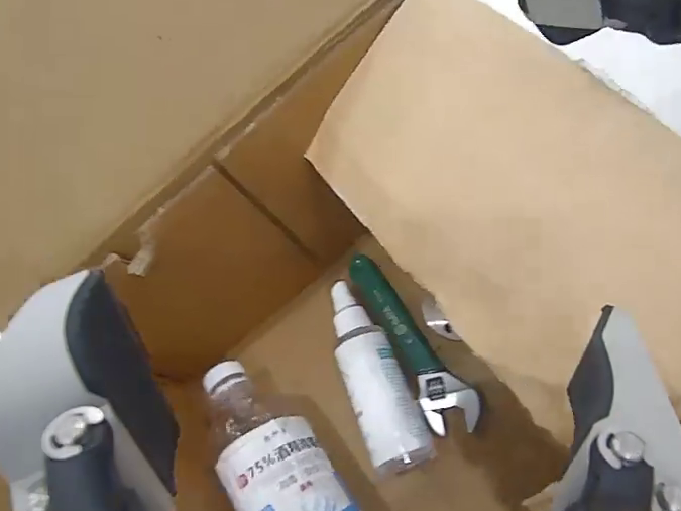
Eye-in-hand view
Operator: To grasp the small white spray bottle, what opening width is needed, in millimetres? Leave out the unit.
Robot: 37
Operator: From the image, estimate how long the small white spray bottle really is. Report lengths in millimetres. Leave out the unit.
Robot: 137
Operator: In the actual world, the green handle near column 376, row 292 is how far from the green-handled wrench near column 444, row 392, in millimetres? Leave out the unit.
Robot: 83
